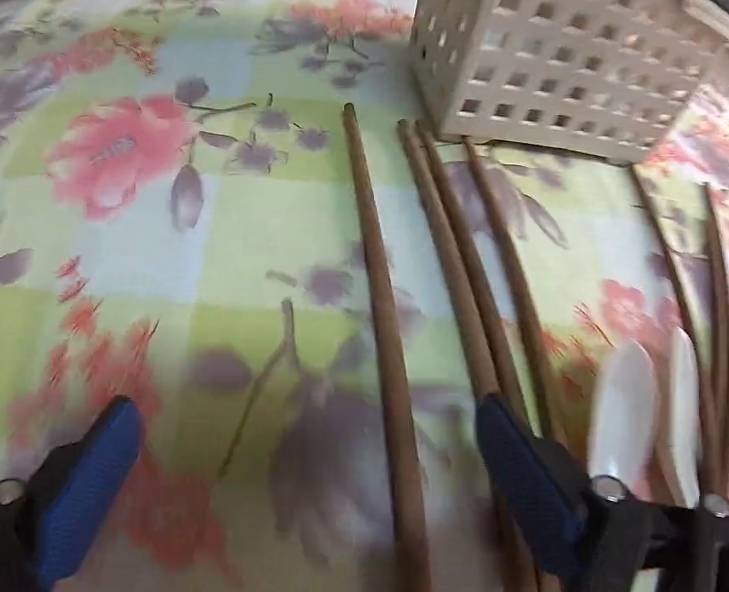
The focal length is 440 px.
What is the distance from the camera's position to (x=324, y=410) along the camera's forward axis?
5.15 inches

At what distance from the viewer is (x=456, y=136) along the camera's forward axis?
19.8 centimetres

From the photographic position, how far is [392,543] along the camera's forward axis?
4.52 inches

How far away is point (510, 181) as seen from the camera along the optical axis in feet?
0.638

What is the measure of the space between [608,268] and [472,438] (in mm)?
107

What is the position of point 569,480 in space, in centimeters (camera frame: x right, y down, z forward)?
(4.4, 3.9, 8.0)

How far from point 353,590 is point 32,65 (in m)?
0.329

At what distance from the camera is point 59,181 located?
15.5cm

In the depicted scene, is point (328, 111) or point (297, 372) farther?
point (328, 111)

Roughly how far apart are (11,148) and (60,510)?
194mm

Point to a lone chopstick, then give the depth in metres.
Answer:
(383, 325), 0.146 metres

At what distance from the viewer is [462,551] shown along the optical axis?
0.116 meters

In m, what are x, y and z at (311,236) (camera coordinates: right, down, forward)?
(-0.020, -0.022, 0.160)

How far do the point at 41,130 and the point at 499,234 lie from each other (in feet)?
0.742

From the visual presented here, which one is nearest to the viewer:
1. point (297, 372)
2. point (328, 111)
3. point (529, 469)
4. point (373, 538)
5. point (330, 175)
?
point (529, 469)

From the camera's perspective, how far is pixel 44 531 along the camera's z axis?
5.5 cm

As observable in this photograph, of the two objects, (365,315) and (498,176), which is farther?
(498,176)

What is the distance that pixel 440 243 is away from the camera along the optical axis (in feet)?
0.547
